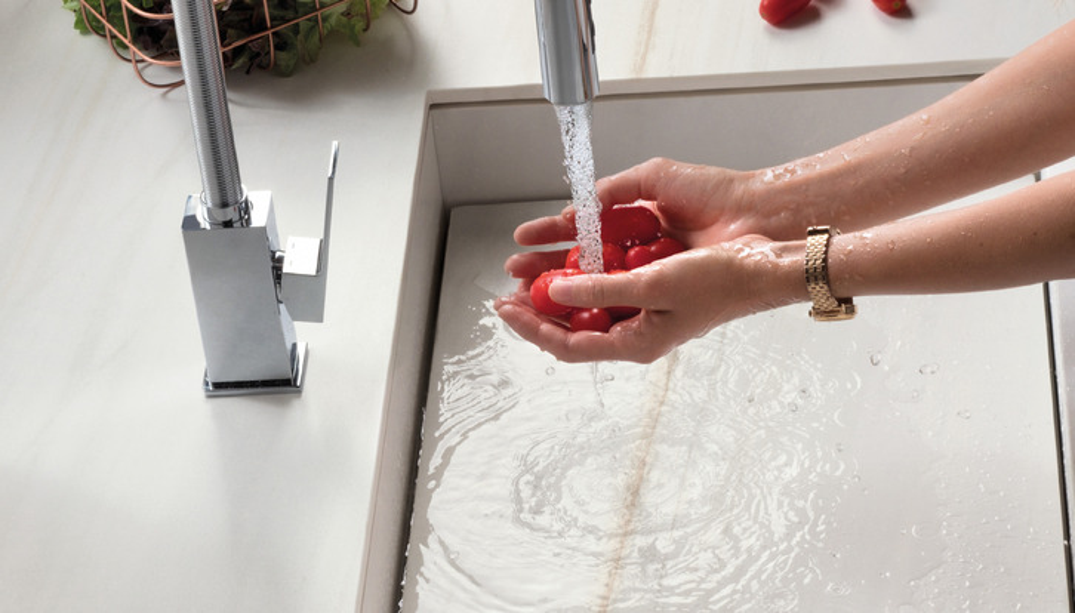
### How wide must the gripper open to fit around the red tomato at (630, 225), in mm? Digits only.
28

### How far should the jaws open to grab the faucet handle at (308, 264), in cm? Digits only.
2.6

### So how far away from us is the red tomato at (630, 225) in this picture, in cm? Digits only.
123.6

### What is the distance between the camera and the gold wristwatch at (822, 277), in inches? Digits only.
43.8

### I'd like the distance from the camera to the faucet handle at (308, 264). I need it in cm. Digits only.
107.8

